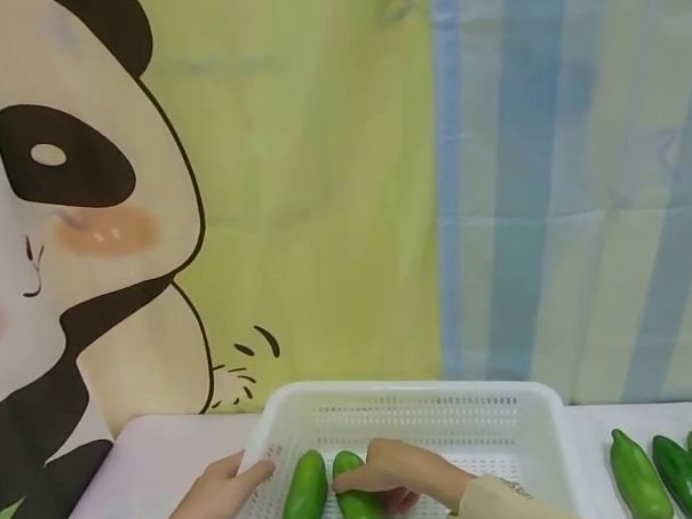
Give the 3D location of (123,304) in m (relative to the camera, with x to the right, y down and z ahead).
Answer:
(-0.265, 0.061, 0.682)

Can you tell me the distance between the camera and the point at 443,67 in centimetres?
48.6

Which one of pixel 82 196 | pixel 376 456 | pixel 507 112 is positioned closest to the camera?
pixel 507 112

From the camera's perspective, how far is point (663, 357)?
25.76 inches

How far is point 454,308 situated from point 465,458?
211 mm

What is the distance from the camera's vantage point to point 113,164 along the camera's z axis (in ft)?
1.948

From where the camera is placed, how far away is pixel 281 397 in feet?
2.136

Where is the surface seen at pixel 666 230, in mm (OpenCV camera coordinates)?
(351, -35, 553)

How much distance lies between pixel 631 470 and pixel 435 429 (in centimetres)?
23.2

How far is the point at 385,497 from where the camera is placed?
2.010ft

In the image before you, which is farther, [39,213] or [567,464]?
[39,213]

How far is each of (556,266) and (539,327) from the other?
0.317 feet

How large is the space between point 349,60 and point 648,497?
0.594 metres

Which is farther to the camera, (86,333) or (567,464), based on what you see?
(86,333)

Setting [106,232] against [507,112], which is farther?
[106,232]

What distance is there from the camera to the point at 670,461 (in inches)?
23.14

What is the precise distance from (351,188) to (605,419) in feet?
1.631

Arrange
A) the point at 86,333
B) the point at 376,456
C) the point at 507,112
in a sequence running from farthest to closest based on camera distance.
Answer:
the point at 86,333
the point at 376,456
the point at 507,112

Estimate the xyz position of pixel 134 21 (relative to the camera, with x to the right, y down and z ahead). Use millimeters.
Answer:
(-185, -236, 504)

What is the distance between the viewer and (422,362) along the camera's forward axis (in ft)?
2.281

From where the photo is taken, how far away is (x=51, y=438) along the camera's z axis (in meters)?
0.613

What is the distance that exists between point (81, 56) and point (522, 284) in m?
0.512

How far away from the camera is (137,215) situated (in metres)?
0.623
